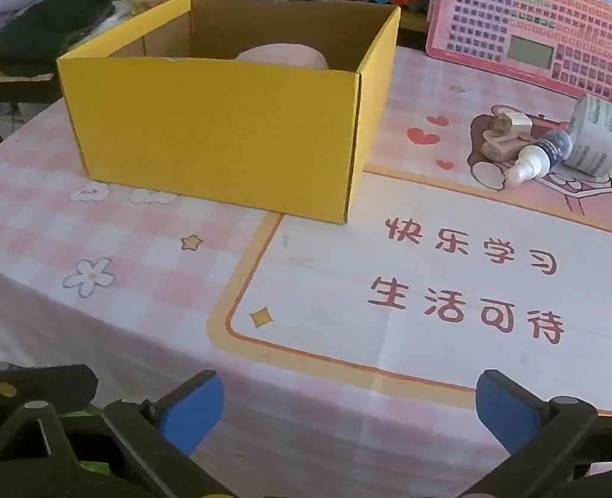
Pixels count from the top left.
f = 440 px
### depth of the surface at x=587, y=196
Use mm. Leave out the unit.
380

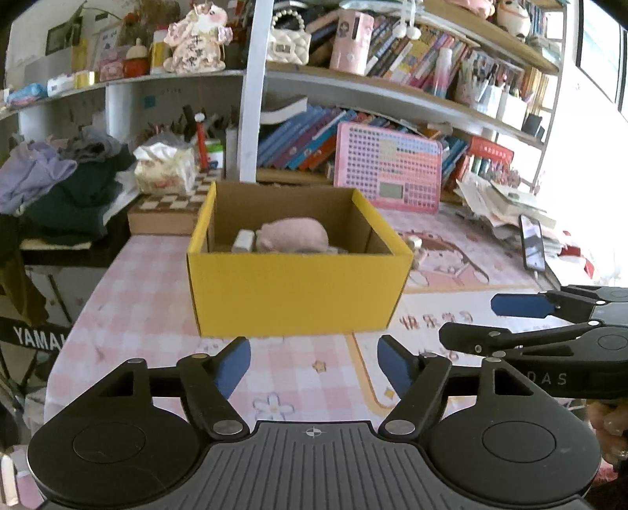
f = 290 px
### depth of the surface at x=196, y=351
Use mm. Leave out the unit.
309

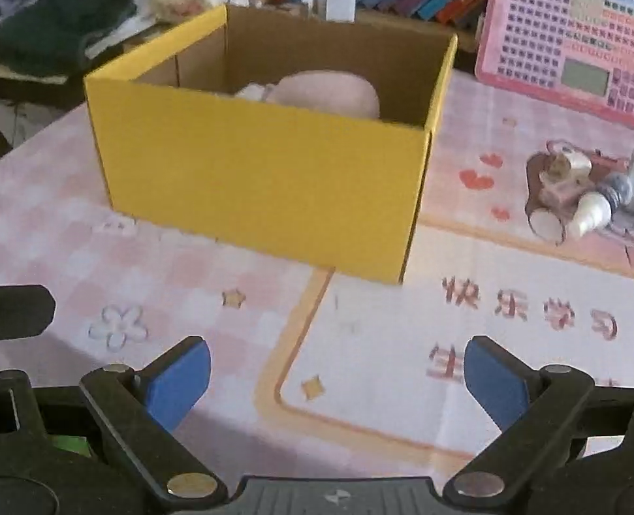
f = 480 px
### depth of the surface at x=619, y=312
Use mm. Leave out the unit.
320

